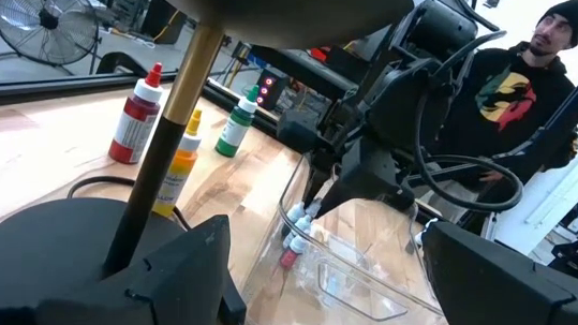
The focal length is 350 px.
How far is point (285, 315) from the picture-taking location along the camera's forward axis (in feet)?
1.022

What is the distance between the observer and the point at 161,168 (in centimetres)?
20.4

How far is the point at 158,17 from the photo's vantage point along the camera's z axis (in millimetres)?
3139

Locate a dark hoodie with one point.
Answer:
(510, 93)

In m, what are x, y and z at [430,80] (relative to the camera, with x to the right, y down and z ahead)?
(0.122, -0.070, 0.296)

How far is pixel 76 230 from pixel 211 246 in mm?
221

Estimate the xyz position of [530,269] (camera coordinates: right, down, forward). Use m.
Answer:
(0.051, 0.022, 0.070)

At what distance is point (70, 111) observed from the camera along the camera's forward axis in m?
0.468

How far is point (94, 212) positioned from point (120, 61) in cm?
49.6

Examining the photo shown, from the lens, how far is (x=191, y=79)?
184 millimetres

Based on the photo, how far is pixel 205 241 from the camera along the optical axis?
3.29 inches

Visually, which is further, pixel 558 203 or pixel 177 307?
pixel 558 203

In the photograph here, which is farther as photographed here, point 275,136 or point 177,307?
point 275,136

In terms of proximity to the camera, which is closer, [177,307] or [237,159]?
[177,307]

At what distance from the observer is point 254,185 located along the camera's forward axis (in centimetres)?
53.6

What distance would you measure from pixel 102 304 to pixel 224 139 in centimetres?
52.4

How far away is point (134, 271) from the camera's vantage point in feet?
0.221

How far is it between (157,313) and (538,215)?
305.1cm
